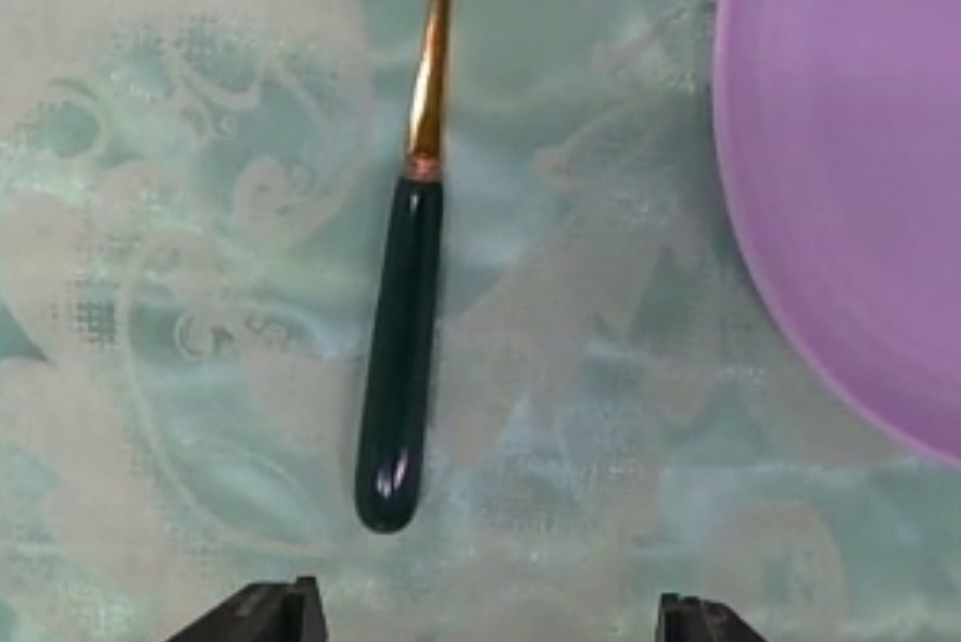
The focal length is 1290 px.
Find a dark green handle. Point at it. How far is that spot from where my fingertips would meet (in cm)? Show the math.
Where the fingertips would meet: at (478, 621), depth ≈ 14.9 cm
Dark green handle: at (405, 327), depth ≈ 28.5 cm
Ahead = object depth - fingertip depth = 28.5 - 14.9 = 13.6 cm
Right of the fingertips ≈ -2.2 cm
Down from the fingertips ≈ -5.0 cm
Distance = √(ahead² + right² + down²) = √(13.6² + (-2.2)² + (-5.0)²) = 14.7 cm
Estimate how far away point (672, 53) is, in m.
0.272
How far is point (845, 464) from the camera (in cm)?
31.8
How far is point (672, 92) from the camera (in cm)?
27.5
